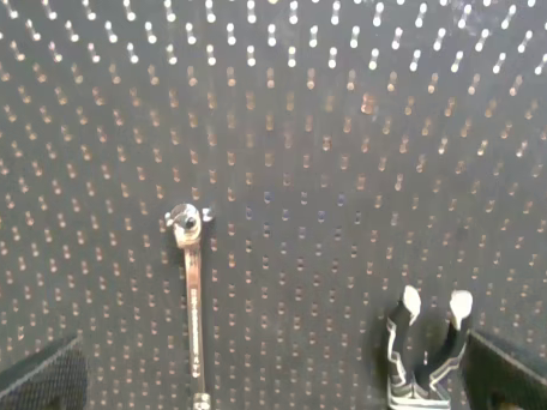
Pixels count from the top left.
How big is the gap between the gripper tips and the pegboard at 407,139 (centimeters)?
20

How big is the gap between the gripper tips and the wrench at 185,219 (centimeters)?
19

